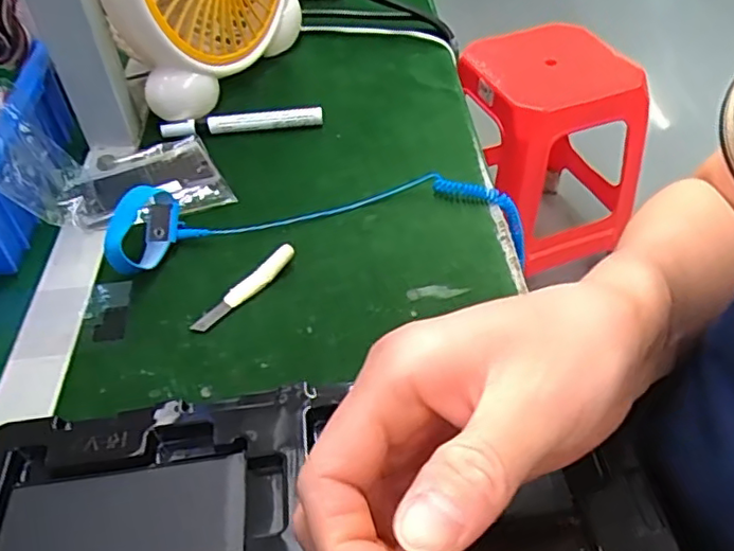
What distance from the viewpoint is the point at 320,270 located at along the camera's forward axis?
446 millimetres

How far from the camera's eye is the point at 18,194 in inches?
16.98

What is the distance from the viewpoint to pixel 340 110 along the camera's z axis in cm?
57.7

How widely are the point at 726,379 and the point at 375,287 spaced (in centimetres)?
25.4

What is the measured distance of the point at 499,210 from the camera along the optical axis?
0.481 m

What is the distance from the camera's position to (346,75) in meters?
0.629

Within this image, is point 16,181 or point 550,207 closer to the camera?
point 16,181

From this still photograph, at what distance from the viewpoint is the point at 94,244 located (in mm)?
470

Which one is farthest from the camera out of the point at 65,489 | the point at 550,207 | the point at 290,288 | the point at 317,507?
the point at 550,207

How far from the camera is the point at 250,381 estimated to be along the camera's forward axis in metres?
0.388

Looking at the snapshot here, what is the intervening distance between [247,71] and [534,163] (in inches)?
26.59

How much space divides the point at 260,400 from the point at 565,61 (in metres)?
1.109

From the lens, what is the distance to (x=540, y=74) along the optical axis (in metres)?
1.196

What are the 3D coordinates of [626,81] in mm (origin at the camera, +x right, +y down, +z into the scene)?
(484, -363, 1183)

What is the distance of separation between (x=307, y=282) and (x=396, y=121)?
0.209 m

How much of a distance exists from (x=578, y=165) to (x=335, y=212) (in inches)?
48.80

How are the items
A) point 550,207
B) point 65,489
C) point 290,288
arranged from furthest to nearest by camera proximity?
point 550,207, point 290,288, point 65,489

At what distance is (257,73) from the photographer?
62.7cm

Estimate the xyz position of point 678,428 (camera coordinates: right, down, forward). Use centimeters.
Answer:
(11.3, 5.6, 23.0)

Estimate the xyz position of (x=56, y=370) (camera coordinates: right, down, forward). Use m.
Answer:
(-0.196, 0.060, 0.400)

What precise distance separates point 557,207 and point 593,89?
46.8 centimetres

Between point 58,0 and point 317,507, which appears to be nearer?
point 317,507

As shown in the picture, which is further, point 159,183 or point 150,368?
point 159,183
